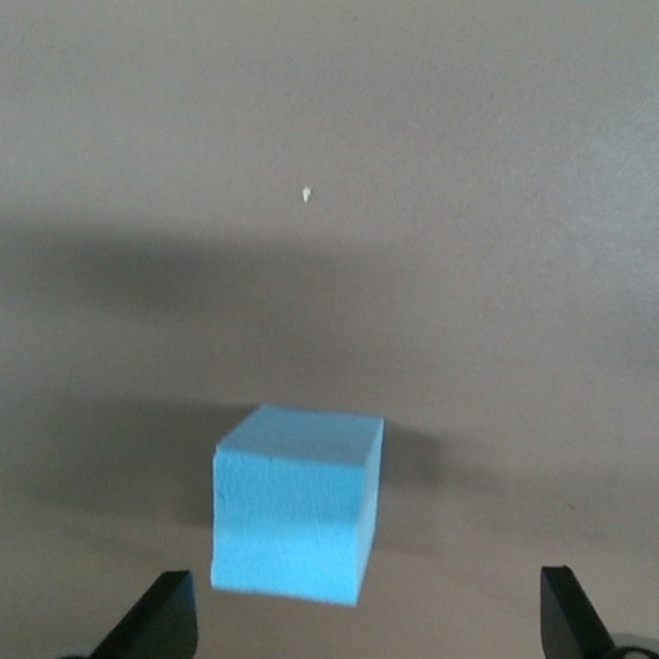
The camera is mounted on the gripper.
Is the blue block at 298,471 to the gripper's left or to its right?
left

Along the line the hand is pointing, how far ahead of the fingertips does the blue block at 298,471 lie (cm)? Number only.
4.7

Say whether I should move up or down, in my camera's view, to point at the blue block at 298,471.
up

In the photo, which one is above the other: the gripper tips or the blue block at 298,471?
the blue block at 298,471

